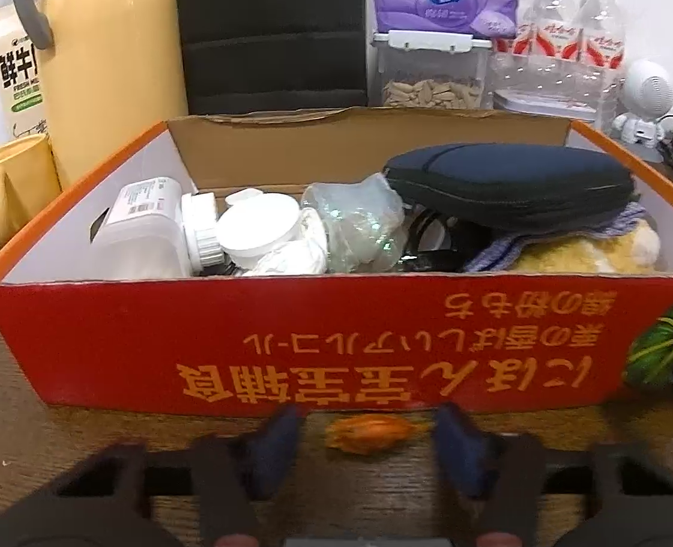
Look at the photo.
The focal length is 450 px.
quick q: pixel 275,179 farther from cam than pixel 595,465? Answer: yes
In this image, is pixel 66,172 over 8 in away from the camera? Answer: yes
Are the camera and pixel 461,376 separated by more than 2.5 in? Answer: yes
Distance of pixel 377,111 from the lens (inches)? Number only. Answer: 12.5
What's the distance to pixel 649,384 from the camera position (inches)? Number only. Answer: 6.1
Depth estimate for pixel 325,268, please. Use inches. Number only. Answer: 7.8
